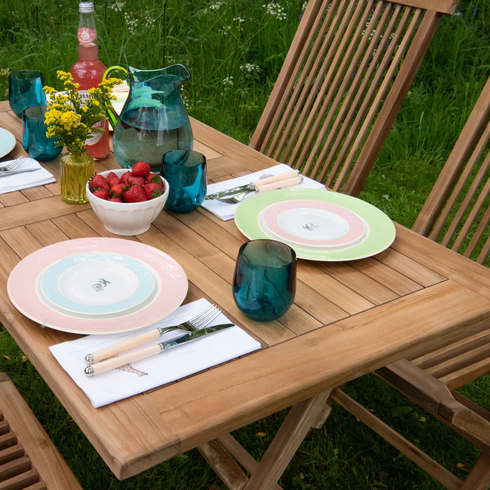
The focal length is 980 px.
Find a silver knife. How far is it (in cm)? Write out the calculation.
Pixel: (151, 350)
Endpoints: (85, 373), (232, 323)
Span in the image = sqrt((232 - 85)^2 + (373 - 323)^2) = 155 px
Actual span: about 21.1 cm
Depth = focal length * actual span / span in the image = 980 * 21.1 / 155 = 133.4 cm
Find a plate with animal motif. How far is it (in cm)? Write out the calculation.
Pixel: (87, 284)
Endpoints: (7, 287), (186, 284)
Span in the image = sqrt((186 - 7)^2 + (287 - 284)^2) = 179 px
Actual span: about 26.7 cm
Depth = focal length * actual span / span in the image = 980 * 26.7 / 179 = 146.2 cm
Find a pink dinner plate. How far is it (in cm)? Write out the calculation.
Pixel: (105, 324)
Endpoints: (7, 287), (187, 284)
Span in the image = sqrt((187 - 7)^2 + (287 - 284)^2) = 180 px
Actual span: about 26.9 cm
Depth = focal length * actual span / span in the image = 980 * 26.9 / 180 = 146.5 cm
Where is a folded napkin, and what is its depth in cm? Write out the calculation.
Pixel: (157, 363)
Endpoints: (68, 373), (251, 336)
Span in the image = sqrt((251 - 68)^2 + (373 - 336)^2) = 187 px
Actual span: about 25.4 cm
Depth = focal length * actual span / span in the image = 980 * 25.4 / 187 = 133.1 cm
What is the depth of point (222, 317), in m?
1.447
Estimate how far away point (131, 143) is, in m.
1.799
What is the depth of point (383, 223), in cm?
173.1
